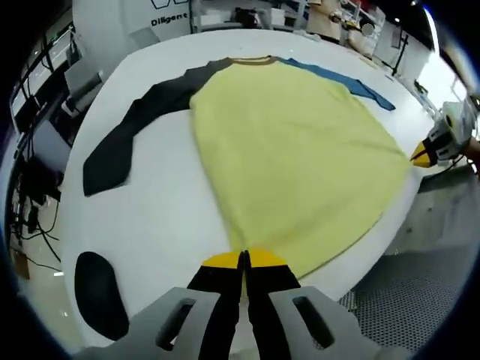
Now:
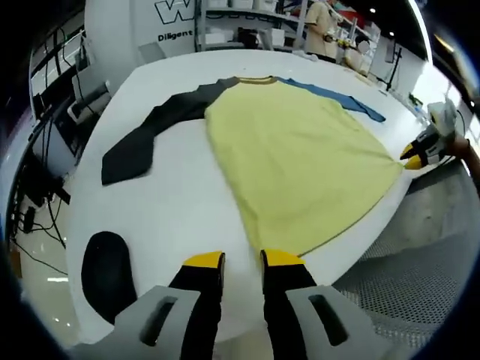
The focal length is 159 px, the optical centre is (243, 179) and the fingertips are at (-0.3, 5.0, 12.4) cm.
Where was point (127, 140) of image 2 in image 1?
[106, 143]
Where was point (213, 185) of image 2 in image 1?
[196, 195]
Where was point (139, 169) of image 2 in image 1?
[117, 178]
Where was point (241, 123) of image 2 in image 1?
[232, 113]
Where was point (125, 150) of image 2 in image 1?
[104, 155]
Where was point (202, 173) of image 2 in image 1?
[184, 180]
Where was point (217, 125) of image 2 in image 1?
[204, 117]
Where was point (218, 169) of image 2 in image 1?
[204, 172]
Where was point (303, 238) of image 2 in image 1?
[302, 258]
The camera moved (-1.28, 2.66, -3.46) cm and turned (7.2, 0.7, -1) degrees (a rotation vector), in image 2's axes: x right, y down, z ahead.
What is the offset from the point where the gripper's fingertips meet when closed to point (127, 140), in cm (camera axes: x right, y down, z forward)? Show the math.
In image 1: (106, 143)
Lens distortion: too large to triangulate
Estimated depth ≈ 21.1 cm
Right of the camera ≈ -19.5 cm
Down from the camera ≈ -6.6 cm
Offset = (right, down, depth) − fingertips = (-19.5, -6.6, 21.1) − (-0.3, 5.0, 12.4) = (-19.2, -11.6, 8.7) cm
Between the fingers? no
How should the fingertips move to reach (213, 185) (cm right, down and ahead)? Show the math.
In image 1: (196, 195)
Lens distortion: small
With the camera's turn undone = (196, 195) rotated by (-7.2, -0.7, 1) degrees = (192, 215)
Shift in y = 215 − 185 = 30 px
Pixels from centre = 215 − 179 = 36 px
Depth = (focal length × move down − pixels from centre × move ahead) ÷ shift = (159 × 2.66 − 36 × (-3.46)) ÷ 30 = (422.94 − (-124.56)) ÷ 30 = 547.5 ÷ 30 = 18.2 cm
Right of the camera = (x − centre x) × depth ÷ focal length = (213 − 243) × 18.2 ÷ 159 = -3.4 cm
Down from the camera = (y − centre y) × depth ÷ focal length = (185 − 179) × 18.2 ÷ 159 = 0.7 cm
Offset = (right, down, depth) − fingertips = (-3.4, 0.7, 18.2) − (-0.3, 5.0, 12.4) = (-3.1, -4.3, 5.8) cm
Between the fingers? no
